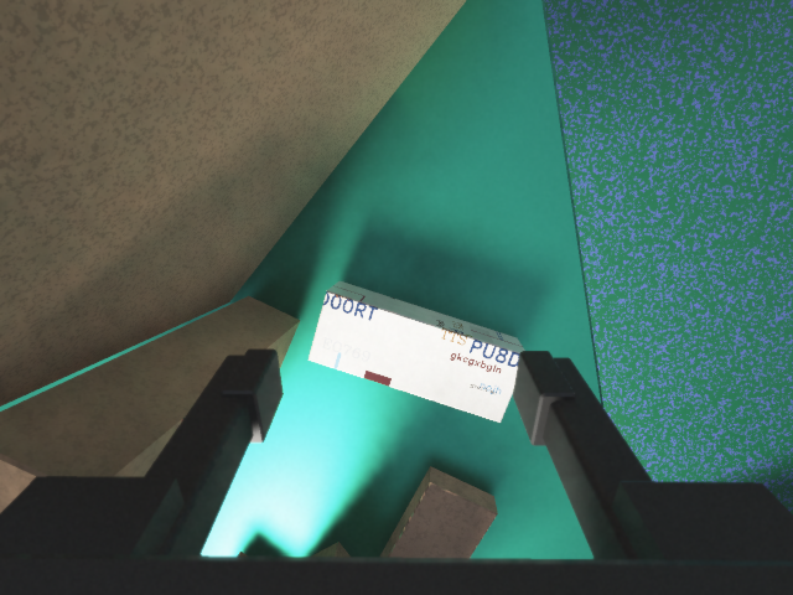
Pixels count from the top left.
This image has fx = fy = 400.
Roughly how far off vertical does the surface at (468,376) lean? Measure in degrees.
90
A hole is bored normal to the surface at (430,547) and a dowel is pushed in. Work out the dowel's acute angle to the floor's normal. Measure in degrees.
0
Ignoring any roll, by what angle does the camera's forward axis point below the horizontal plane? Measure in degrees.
77
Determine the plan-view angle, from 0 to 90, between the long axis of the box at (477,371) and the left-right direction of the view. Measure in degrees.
17
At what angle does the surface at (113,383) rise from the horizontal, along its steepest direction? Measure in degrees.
90
